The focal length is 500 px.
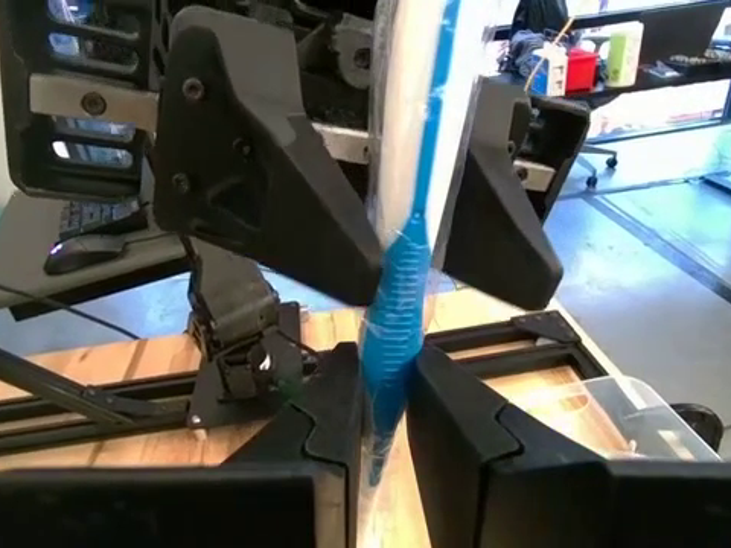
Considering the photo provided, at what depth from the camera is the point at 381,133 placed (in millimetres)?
81

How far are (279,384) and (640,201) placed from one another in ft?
9.982

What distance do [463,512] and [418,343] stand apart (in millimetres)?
32

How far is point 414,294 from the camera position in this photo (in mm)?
86

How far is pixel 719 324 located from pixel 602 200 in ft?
4.223

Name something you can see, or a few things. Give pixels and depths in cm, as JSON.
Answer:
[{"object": "wrapped blue toothbrush", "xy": [396, 289], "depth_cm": 8.6}]

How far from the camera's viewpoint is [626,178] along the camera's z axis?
10.637 feet

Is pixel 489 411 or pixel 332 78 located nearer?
pixel 489 411

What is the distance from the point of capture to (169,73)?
11.6 cm

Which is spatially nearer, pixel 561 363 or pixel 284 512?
pixel 284 512

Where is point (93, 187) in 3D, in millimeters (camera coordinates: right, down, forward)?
(-81, -25, 140)

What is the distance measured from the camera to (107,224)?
83.2 cm

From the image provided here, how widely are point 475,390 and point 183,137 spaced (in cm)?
9.5

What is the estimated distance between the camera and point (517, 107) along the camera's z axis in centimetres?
15.5

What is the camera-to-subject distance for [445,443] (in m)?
0.072

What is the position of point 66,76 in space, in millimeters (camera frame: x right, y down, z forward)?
(-79, -52, 125)

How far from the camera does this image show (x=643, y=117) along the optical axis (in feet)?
12.074

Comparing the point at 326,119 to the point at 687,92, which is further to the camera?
the point at 687,92
